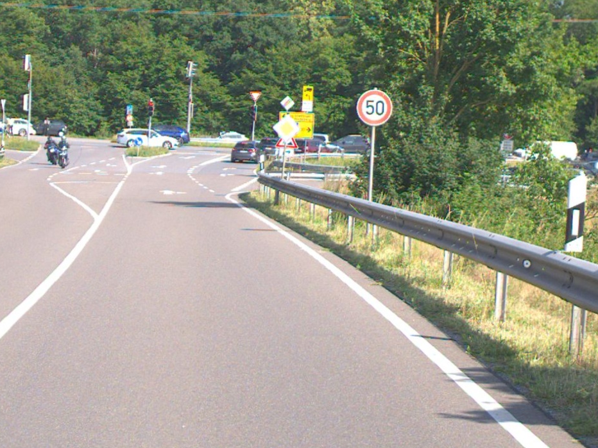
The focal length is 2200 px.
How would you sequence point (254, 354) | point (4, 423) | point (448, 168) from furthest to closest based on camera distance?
point (448, 168) → point (254, 354) → point (4, 423)

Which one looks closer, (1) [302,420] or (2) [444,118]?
(1) [302,420]

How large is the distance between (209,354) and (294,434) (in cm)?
435

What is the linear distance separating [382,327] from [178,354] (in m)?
3.03

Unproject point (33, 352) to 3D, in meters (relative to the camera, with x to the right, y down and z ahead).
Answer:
(-1.89, 0.91, 15.64)

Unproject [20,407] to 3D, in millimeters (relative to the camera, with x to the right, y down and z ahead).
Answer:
(-1577, 1031, 12415)

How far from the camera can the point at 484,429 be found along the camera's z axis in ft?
38.5

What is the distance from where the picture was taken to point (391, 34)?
48904 millimetres

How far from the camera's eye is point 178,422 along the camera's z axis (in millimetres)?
11900

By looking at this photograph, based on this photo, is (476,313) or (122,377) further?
(476,313)

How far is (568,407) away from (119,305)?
7.83 meters

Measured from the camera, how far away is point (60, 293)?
2159 centimetres

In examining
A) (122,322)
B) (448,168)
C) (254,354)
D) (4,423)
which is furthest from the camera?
(448,168)

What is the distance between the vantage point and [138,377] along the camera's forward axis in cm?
1412

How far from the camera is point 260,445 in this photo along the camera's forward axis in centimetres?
1101

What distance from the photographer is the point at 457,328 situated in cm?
1811

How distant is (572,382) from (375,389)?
1338mm

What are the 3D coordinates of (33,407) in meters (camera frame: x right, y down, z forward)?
(-1.51, 1.04, 12.46)

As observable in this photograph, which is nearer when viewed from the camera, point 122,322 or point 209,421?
point 209,421

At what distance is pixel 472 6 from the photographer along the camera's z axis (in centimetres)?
4946

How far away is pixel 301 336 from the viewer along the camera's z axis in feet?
56.5

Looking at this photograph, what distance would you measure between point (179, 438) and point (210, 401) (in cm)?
158

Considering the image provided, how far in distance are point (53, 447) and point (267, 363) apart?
4.39m
